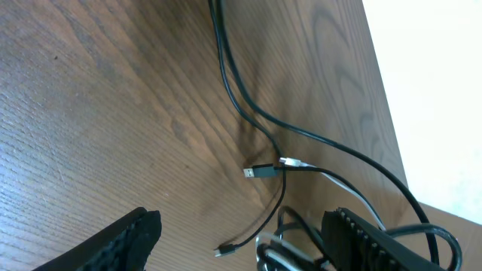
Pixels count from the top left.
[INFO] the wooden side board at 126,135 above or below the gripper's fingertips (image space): Above.
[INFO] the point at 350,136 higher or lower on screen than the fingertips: Higher.
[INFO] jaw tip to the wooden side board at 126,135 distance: 165 mm.
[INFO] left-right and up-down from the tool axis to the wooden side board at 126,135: Left 104 mm; down 24 mm.
